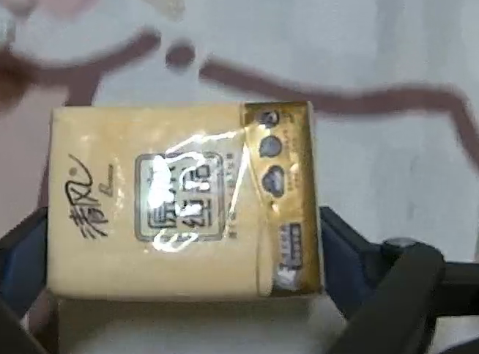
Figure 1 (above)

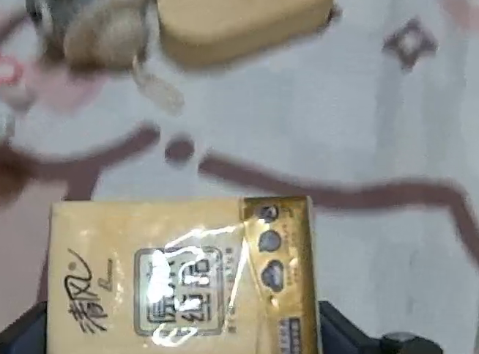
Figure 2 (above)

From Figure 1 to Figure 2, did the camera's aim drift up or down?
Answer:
up
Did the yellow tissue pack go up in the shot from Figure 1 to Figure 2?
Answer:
no
